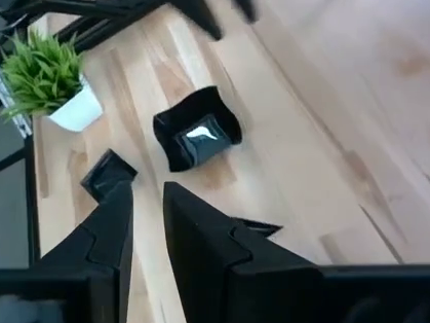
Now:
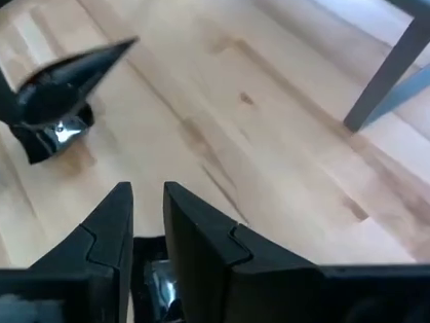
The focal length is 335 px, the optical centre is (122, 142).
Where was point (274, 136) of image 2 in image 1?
out of view
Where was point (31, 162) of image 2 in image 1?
[171, 168]
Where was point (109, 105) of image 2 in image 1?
[258, 124]
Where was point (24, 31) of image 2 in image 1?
[176, 35]
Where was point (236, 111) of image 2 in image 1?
[424, 152]
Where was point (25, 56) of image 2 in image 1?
[174, 60]
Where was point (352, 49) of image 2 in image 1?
out of view
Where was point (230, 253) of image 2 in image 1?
on the gripper
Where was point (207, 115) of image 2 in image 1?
[380, 151]
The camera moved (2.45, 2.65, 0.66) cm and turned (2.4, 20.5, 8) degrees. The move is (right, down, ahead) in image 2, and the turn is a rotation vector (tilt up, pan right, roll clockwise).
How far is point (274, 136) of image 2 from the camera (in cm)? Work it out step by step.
In image 1: out of view, so can't triangulate
Estimated depth ~ 33.3 cm
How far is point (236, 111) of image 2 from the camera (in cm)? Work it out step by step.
In image 1: (424, 152)
Lens distortion: too large to triangulate
Estimated depth ~ 35.5 cm
